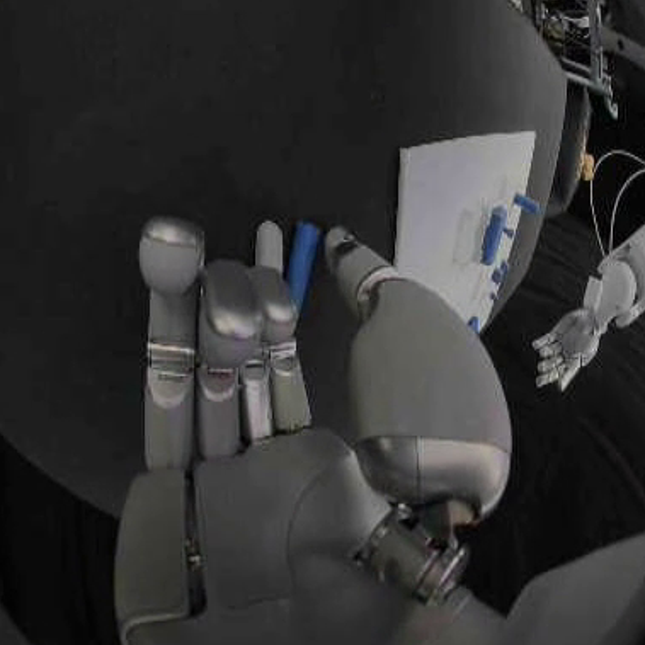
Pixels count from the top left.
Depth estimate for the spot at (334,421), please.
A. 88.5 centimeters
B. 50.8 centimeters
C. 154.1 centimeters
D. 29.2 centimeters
D
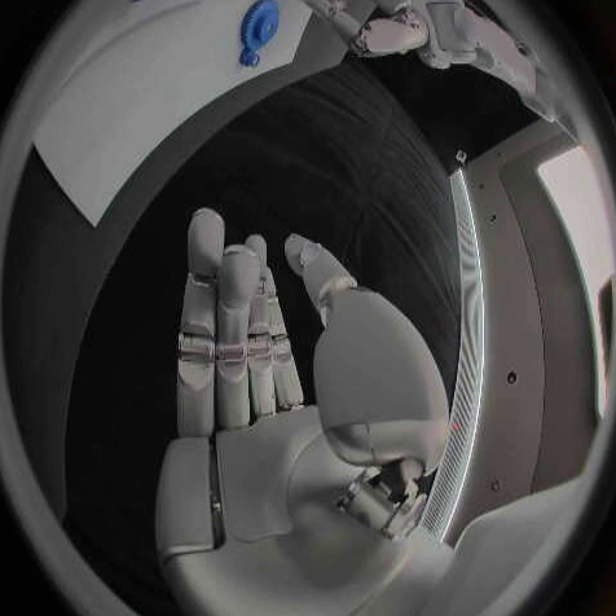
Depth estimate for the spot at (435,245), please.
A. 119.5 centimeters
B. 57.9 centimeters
A
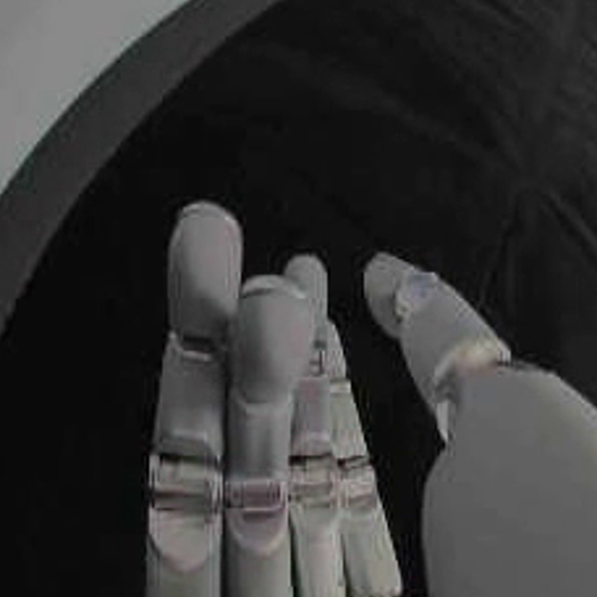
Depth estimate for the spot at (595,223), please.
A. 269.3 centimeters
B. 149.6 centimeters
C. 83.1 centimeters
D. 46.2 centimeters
C
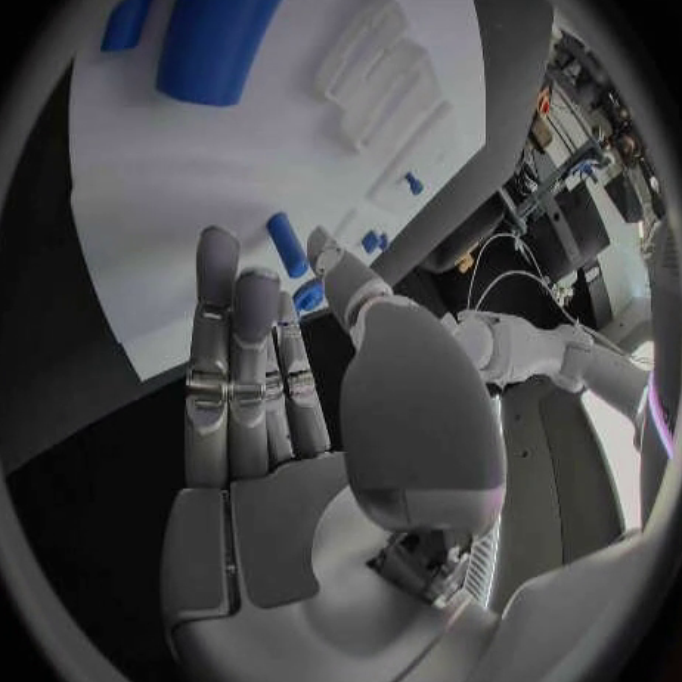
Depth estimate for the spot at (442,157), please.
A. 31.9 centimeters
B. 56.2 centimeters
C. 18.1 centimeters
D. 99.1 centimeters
C
